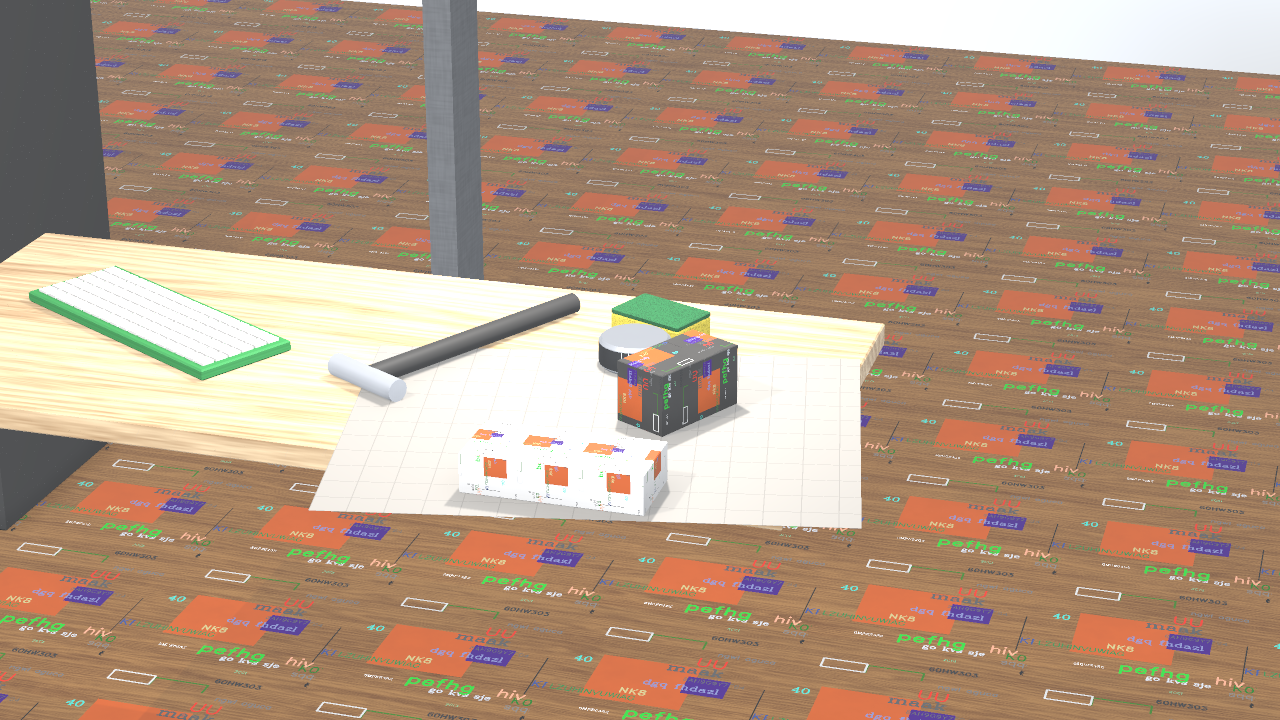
Looking at the box at column 677, row 382 and the surface at column 68, row 585, what sits nearer the lens is the box at column 677, row 382.
Of the surface at column 1174, row 143 and the surface at column 569, row 443, the more distant from the viewpoint is the surface at column 1174, row 143.
As for the surface at column 474, row 610 and the keyboard at column 160, row 322, the farther away is the surface at column 474, row 610.
The distance from the box at column 677, row 382 to the hammer at column 445, row 348 is 0.33 meters.
